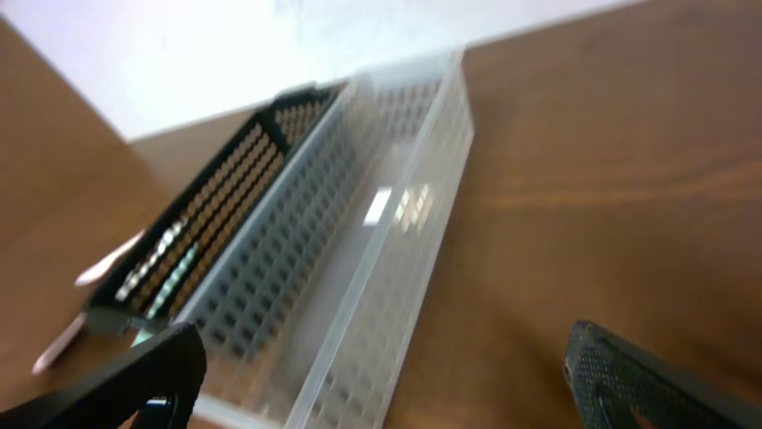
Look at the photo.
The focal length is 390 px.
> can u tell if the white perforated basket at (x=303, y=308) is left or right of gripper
The white perforated basket is positioned to the gripper's left.
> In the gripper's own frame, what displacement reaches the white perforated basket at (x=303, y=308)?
In the gripper's own frame, the offset from the fingertips to the white perforated basket at (x=303, y=308) is 2.4 inches left, 5.0 inches down and 7.1 inches forward.
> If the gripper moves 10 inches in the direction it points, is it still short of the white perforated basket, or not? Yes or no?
no
